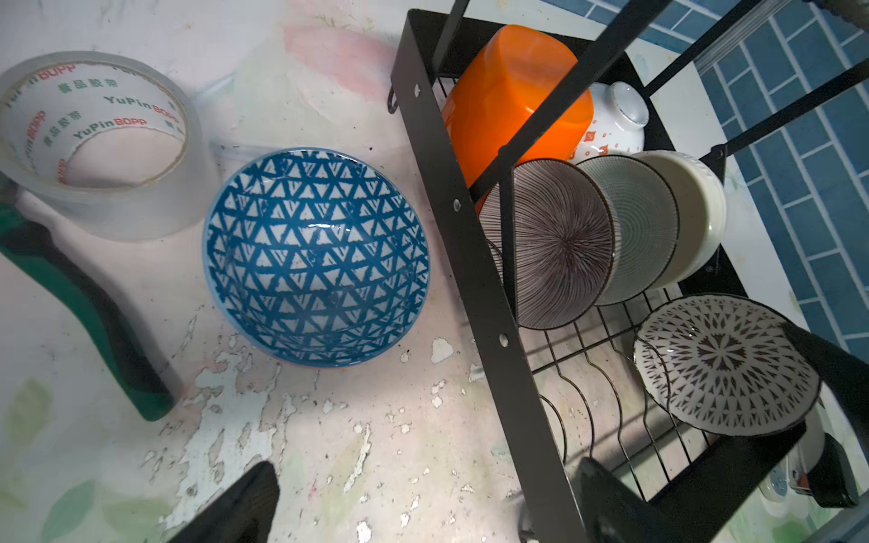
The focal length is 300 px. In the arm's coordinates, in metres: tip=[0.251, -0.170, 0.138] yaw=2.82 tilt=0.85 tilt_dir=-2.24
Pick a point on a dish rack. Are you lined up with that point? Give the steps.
Dish rack: pixel (638, 428)
Spot straight below the gripper: (350, 436)
Offset right in the image ~ 0.276 m
Offset up in the image ~ -0.003 m
Image right, in the arm's axes = (cos(yaw), sin(yaw)) = (cos(2.82), sin(2.82)) = (-0.949, 0.316)
Image up, in the arm's axes = (-sin(yaw), cos(yaw)) = (-0.316, -0.949)
Move = offset right * image right + offset up * image up = 0.276 * (-0.949, 0.316) + (-0.003) * (-0.316, -0.949) = (-0.261, 0.090) m
New position = tip + move = (0.251, -0.170) + (-0.261, 0.090) = (-0.010, -0.080) m
Length of the move = sqrt((-0.261)**2 + 0.090**2) = 0.276 m
Lined up (within 0.02 m)? 0.276 >= 0.02, so no
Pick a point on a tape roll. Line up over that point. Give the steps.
Tape roll: pixel (74, 95)
Spot straight below the gripper: (350, 436)
Offset right in the image ~ -0.180 m
Offset up in the image ~ 0.185 m
Image right, in the arm's axes = (cos(yaw), sin(yaw)) = (cos(2.82), sin(2.82)) = (-0.949, 0.316)
Image up, in the arm's axes = (-sin(yaw), cos(yaw)) = (-0.316, -0.949)
Move = offset right * image right + offset up * image up = -0.180 * (-0.949, 0.316) + 0.185 * (-0.316, -0.949) = (0.112, -0.232) m
New position = tip + move = (0.251, -0.170) + (0.112, -0.232) = (0.363, -0.402) m
Length of the move = sqrt(0.112**2 + (-0.232)**2) = 0.258 m
Lined up to begin with (within 0.02 m)? 0.258 >= 0.02, so no
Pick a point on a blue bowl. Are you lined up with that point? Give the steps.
Blue bowl: pixel (315, 247)
Spot straight below the gripper: (350, 436)
Offset right in the image ~ -0.037 m
Offset up in the image ~ 0.115 m
Image right, in the arm's axes = (cos(yaw), sin(yaw)) = (cos(2.82), sin(2.82)) = (-0.949, 0.316)
Image up, in the arm's axes = (-sin(yaw), cos(yaw)) = (-0.316, -0.949)
Move = offset right * image right + offset up * image up = -0.037 * (-0.949, 0.316) + 0.115 * (-0.316, -0.949) = (-0.001, -0.121) m
New position = tip + move = (0.251, -0.170) + (-0.001, -0.121) = (0.250, -0.291) m
Length of the move = sqrt((-0.001)**2 + (-0.121)**2) = 0.121 m
Lined up (within 0.02 m)? 0.121 >= 0.02, so no
